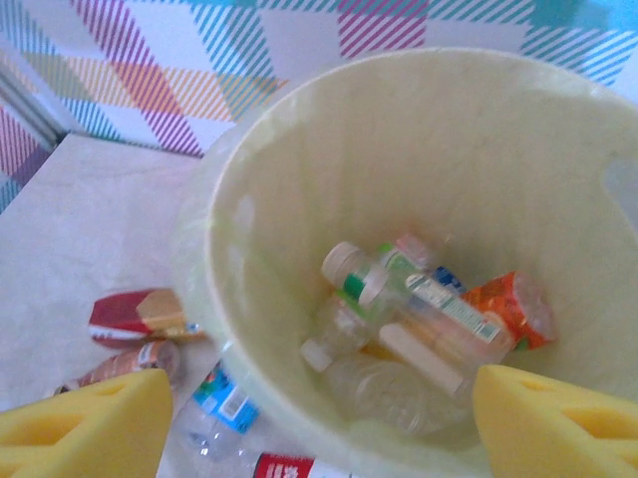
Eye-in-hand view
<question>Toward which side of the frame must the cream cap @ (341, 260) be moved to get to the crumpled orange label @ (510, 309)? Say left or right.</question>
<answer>right</answer>
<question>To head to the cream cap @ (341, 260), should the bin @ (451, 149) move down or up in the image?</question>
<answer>down</answer>
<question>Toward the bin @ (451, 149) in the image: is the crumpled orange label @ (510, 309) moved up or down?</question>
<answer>up</answer>
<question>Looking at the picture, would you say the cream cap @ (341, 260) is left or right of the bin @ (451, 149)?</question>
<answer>left</answer>
